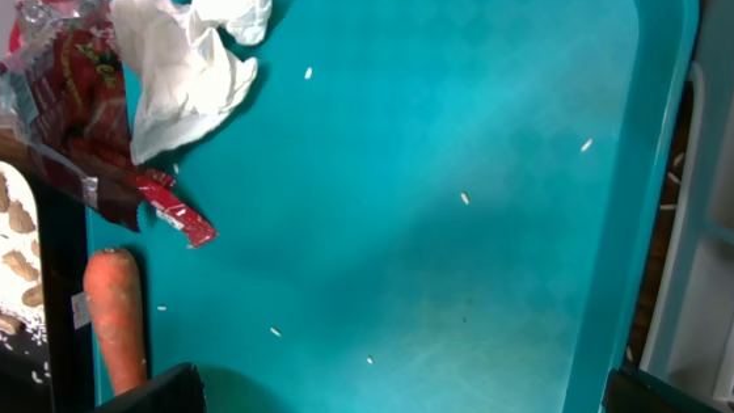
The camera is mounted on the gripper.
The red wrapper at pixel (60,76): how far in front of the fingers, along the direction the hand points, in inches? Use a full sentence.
The axial distance from the jaws to the red wrapper at pixel (60,76) is 4 inches.
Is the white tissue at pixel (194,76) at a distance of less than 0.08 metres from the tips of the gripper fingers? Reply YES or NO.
NO
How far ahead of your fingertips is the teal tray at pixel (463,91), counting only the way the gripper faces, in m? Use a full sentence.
The axial distance from the jaws to the teal tray at pixel (463,91) is 0.13 metres.
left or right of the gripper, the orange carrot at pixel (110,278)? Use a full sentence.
For alignment with the orange carrot at pixel (110,278), the direction of travel is left.
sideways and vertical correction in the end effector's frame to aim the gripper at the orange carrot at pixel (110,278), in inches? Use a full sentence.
The alignment correction needed for the orange carrot at pixel (110,278) in the gripper frame is 7 inches left and 2 inches down.
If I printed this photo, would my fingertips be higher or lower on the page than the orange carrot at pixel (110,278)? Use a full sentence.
In the photo, the fingertips appear lower than the orange carrot at pixel (110,278).
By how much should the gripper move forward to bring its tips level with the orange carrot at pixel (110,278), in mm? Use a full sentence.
The along-axis distance from the fingertips to the orange carrot at pixel (110,278) works out to 138 millimetres.
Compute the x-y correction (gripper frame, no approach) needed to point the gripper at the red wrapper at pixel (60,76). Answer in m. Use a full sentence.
The alignment correction needed for the red wrapper at pixel (60,76) in gripper coordinates is 0.14 metres left and 0.06 metres up.
